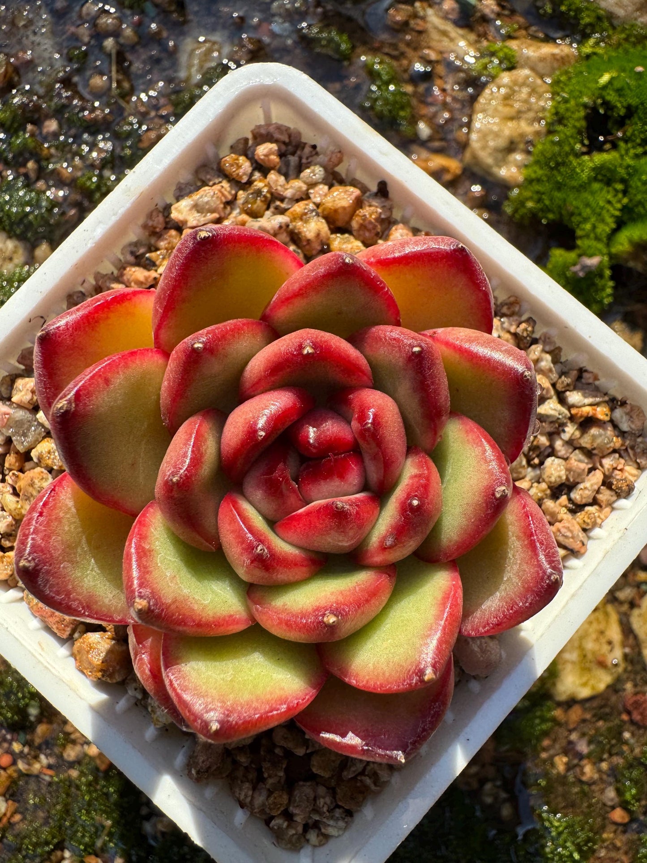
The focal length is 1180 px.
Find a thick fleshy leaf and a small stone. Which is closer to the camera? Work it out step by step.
Thick fleshy leaf: pixel (114, 429), depth ≈ 13.6 cm
Small stone: pixel (590, 657), depth ≈ 20.5 cm
Depths: 13.6 < 20.5
Closer: thick fleshy leaf
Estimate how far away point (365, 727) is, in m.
0.137
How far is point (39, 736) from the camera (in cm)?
20.5
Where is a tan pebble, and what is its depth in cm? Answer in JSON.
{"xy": [203, 206], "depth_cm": 17.4}
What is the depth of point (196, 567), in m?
0.137
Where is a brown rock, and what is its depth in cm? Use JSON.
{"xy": [102, 657], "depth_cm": 16.1}
